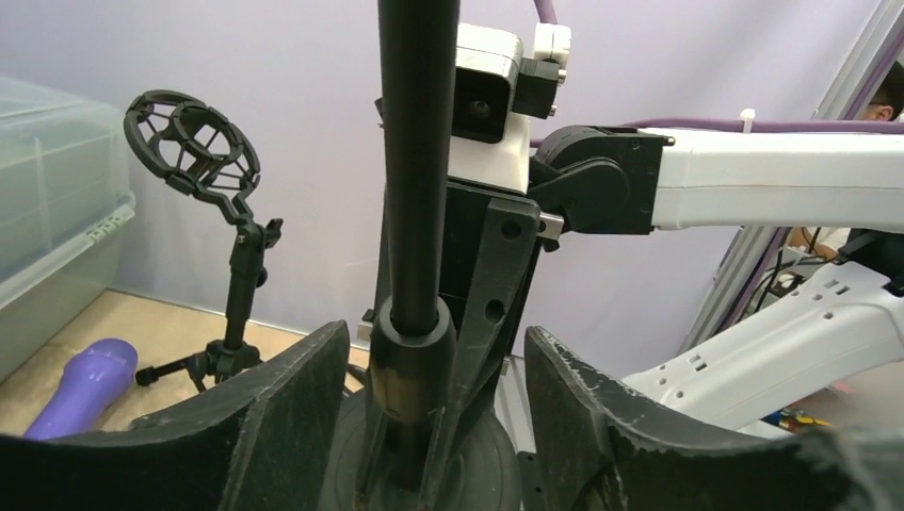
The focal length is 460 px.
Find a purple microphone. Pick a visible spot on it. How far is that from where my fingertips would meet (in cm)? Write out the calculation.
Where the fingertips would meet: at (435, 333), depth ≈ 14.8 cm
Purple microphone: at (95, 382), depth ≈ 36.7 cm
Forward = object depth − fingertip depth = 36.7 − 14.8 = 21.9 cm
Right of the fingertips ≈ -28.5 cm
Down from the fingertips ≈ 7.7 cm
Distance = √(forward² + right² + down²) = √(21.9² + (-28.5)² + 7.7²) = 36.8 cm
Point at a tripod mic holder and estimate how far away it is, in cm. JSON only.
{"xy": [205, 169], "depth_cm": 33.1}
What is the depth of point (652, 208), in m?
0.269
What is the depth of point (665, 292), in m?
0.657
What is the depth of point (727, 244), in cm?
63.1
